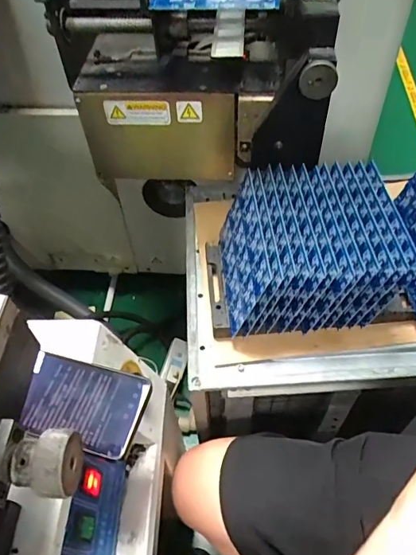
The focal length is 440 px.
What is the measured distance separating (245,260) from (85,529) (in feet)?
1.14

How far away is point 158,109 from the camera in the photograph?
680mm

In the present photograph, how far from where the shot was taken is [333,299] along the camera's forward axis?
54.3 centimetres

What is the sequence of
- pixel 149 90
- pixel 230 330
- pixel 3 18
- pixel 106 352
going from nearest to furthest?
pixel 106 352, pixel 230 330, pixel 149 90, pixel 3 18

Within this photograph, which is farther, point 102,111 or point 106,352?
point 102,111

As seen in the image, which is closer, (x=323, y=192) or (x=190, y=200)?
(x=323, y=192)

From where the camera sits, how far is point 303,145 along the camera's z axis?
2.211 feet

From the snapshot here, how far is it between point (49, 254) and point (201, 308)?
0.75 metres

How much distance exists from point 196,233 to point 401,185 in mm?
405

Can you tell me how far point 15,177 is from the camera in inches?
42.27

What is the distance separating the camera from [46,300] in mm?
1222

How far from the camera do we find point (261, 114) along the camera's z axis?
0.65 m

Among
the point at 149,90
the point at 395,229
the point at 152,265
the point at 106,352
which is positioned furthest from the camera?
the point at 152,265

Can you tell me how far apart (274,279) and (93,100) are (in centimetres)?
40.7

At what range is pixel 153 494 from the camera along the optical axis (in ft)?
1.65

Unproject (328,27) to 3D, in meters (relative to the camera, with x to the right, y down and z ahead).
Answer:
(0.150, -0.312, 0.545)

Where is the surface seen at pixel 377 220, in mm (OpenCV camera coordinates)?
(214, -72, 553)

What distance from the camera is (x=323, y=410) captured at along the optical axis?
78.4 centimetres

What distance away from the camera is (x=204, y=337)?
0.63 metres

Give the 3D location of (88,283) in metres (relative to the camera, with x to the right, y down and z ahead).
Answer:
(-0.359, 0.019, 1.348)

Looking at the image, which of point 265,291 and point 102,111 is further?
point 102,111

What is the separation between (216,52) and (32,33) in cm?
43.8

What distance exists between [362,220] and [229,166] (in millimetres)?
292
